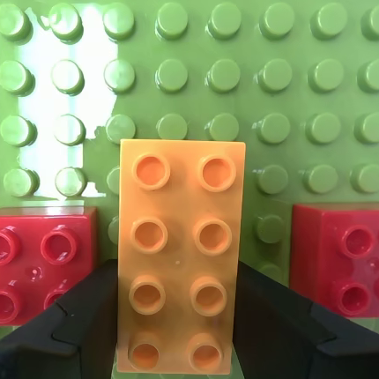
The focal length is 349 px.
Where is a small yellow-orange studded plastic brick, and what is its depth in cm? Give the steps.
Pixel: (180, 254)
Edge pixels: (177, 374), (183, 141)
Apparent size = sqrt((183 - 177)^2 + (374 - 141)^2) = 233 px
Actual size ≈ 6.6 cm
Distance = focal length * actual size / apparent size = 349 * 6.6 / 233 = 9.9 cm
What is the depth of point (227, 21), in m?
0.104
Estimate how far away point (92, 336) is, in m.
0.065
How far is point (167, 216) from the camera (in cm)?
9.2
